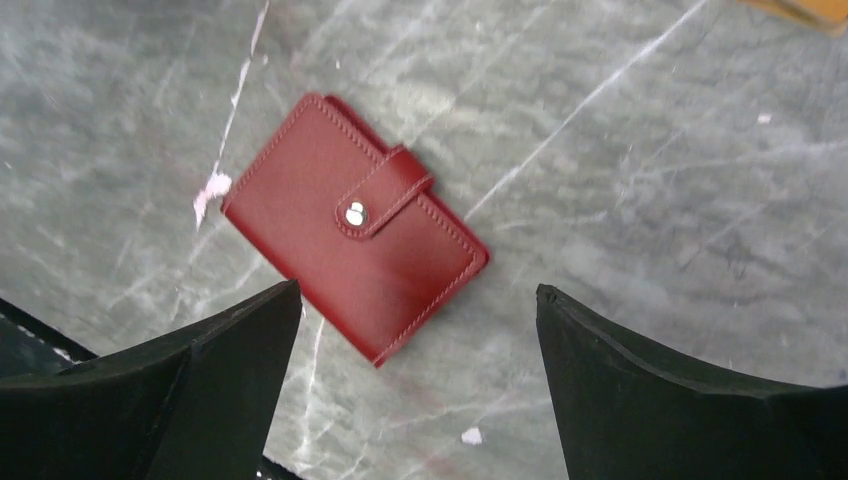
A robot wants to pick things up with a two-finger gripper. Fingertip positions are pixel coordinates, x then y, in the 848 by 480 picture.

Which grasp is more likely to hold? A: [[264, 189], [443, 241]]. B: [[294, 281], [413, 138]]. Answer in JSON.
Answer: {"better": "B", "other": "too_narrow"}

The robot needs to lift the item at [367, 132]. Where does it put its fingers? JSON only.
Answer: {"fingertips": [[300, 288], [418, 144]]}

